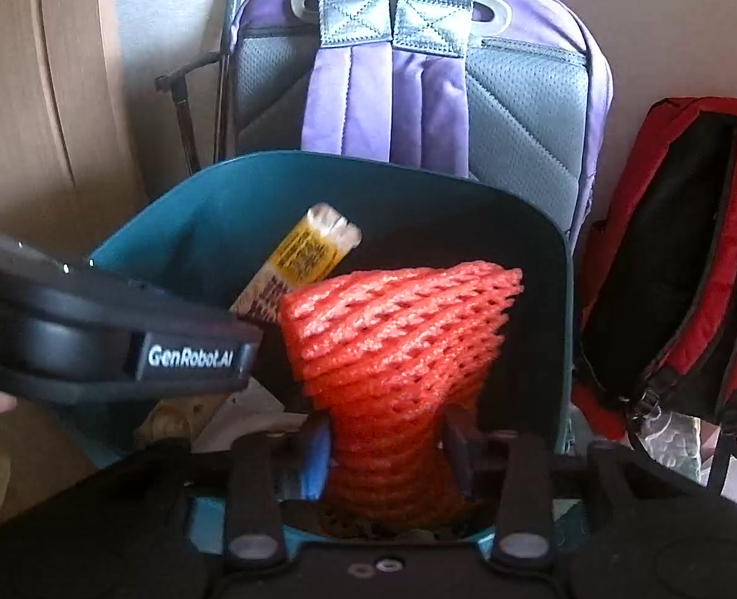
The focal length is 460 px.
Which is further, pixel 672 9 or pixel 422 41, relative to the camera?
pixel 672 9

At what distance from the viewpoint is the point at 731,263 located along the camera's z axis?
0.330 meters

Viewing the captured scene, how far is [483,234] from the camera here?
0.880 feet

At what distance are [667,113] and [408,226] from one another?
0.284 metres

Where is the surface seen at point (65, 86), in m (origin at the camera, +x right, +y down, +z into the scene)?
(-0.451, -0.313, 0.511)

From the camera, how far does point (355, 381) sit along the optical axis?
0.119m

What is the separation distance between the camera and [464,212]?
27.0 centimetres

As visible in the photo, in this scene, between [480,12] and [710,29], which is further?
[710,29]

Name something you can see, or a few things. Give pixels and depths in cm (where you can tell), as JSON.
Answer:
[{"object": "bin", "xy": [166, 234], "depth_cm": 24.4}, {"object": "sachet", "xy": [301, 258], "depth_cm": 19.7}, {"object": "net", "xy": [401, 345]}]

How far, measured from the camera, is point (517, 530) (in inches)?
2.32

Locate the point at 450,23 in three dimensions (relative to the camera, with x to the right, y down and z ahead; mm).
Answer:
(49, -174, 248)

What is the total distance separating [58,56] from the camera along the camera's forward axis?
479 mm

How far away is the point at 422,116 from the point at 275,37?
12.9 cm

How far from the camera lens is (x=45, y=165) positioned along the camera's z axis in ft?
2.004

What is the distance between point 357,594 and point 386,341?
0.078m

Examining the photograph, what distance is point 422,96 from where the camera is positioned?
0.276 m

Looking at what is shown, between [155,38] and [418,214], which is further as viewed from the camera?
[155,38]

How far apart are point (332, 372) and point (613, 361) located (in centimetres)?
40.1
